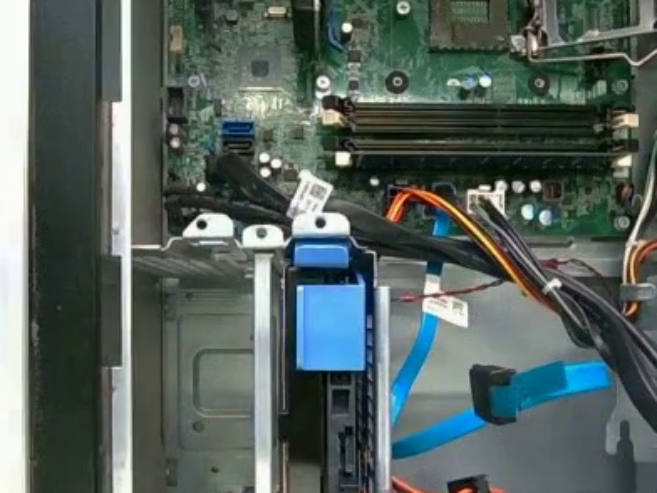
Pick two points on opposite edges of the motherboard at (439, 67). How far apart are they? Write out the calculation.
Actual size ≈ 24.5 cm
Opposite edges: (167, 63), (632, 70)
Size in the image = √((632 - 167)² + (70 - 63)²) = 465 px
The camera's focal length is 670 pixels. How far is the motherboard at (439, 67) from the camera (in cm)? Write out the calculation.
Depth = focal length × actual size / size in the image = 670 × 24.5 / 465 = 35.3 cm
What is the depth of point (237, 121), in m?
0.340
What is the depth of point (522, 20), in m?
0.350
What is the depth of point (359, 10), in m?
0.350
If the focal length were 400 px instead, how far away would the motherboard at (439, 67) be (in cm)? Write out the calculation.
Depth = focal length × actual size / size in the image = 400 × 24.5 / 465 = 21.1 cm
